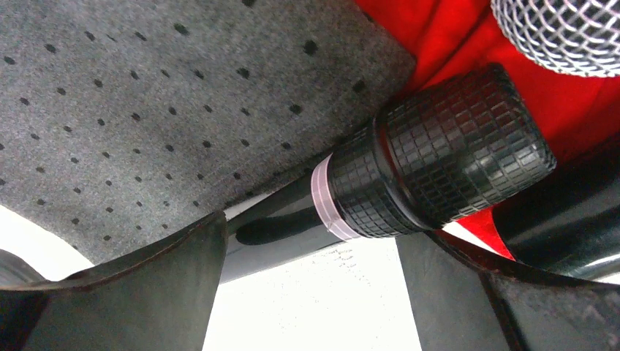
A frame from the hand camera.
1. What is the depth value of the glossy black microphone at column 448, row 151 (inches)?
3.4 in.
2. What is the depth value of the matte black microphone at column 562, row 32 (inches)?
2.6 in.
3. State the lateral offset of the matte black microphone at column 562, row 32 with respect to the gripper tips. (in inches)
2.1 in to the right.
